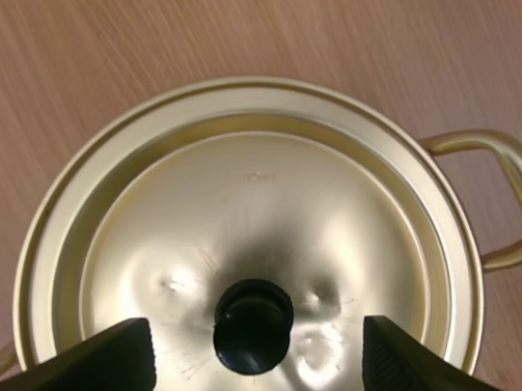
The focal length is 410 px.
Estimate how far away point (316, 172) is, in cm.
15.1
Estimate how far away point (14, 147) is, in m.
0.205
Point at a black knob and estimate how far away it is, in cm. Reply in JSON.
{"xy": [253, 327], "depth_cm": 12.1}
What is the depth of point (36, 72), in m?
0.203
